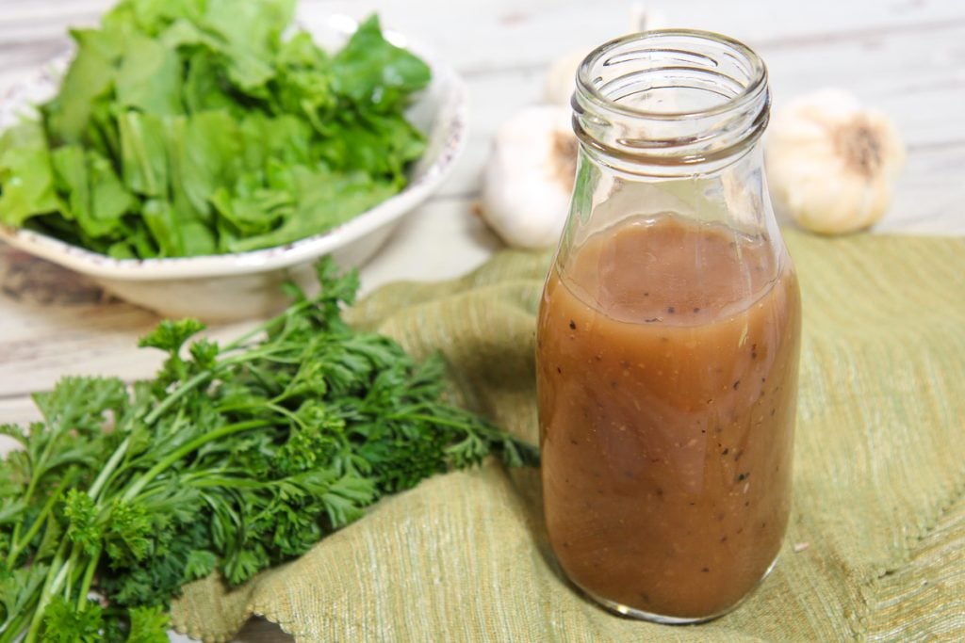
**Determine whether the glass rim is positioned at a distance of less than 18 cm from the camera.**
Nope

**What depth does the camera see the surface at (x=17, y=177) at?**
~54.1 cm

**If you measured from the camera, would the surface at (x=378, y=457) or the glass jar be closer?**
The glass jar

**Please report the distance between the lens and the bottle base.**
~42.9 cm

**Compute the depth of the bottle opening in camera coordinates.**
~39.4 cm

